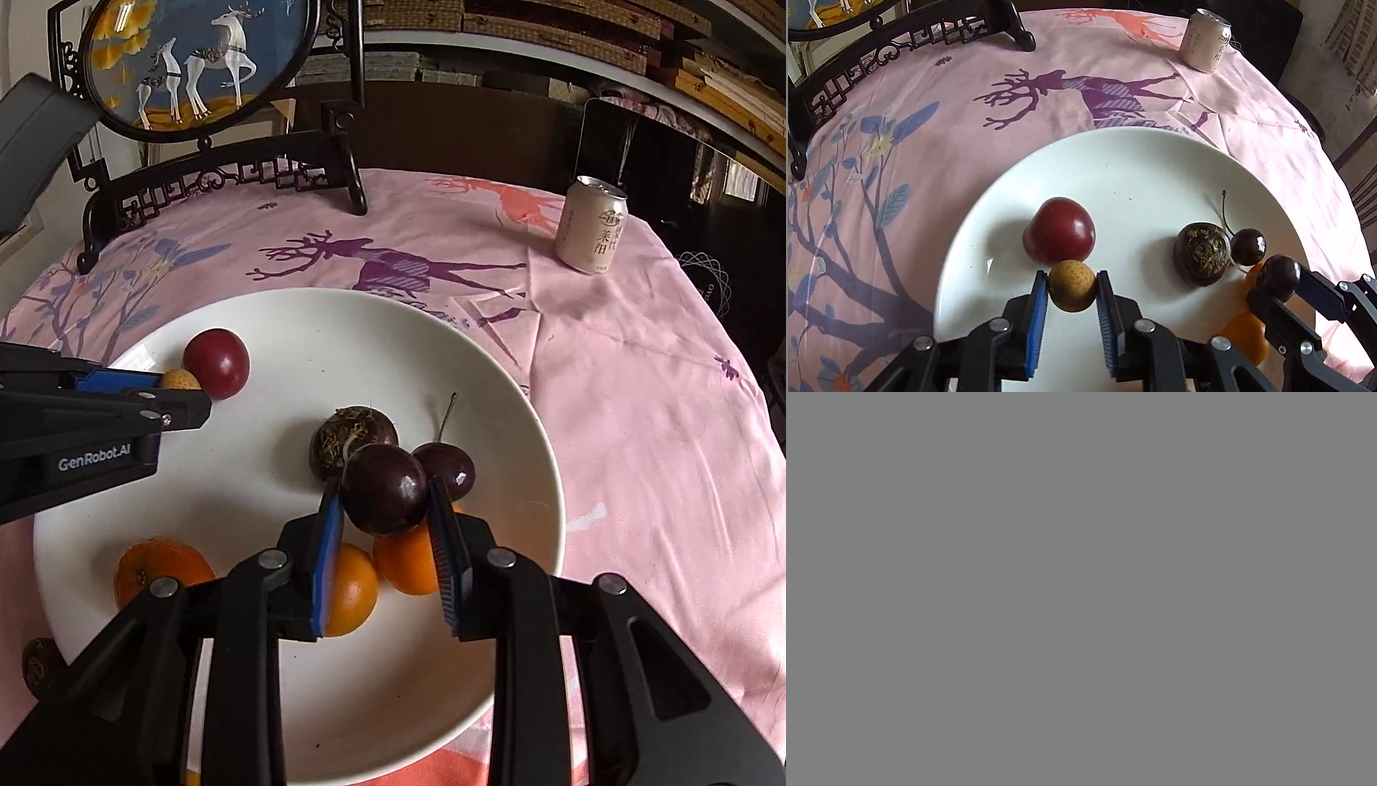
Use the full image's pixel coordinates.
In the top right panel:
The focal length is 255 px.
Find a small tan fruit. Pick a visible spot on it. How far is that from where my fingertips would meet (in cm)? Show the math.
Where the fingertips would meet: at (1070, 278), depth ≈ 13.1 cm
Small tan fruit: at (1073, 291), depth ≈ 10.9 cm
Ahead = object depth - fingertip depth = 10.9 - 13.1 = -2.2 cm
Right of the fingertips ≈ 0.1 cm
Down from the fingertips ≈ 0.0 cm
Total distance = sqrt(ahead^2 + right^2 + down^2) = sqrt((-2.2)^2 + 0.1^2 + 0.0^2) = 2.2 cm
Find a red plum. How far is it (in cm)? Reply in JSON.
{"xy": [1060, 236], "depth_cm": 12.8}
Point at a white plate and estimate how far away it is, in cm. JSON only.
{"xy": [1153, 165], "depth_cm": 18.0}
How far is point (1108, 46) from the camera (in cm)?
30.3
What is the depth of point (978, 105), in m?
0.225
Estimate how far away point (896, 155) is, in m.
0.195
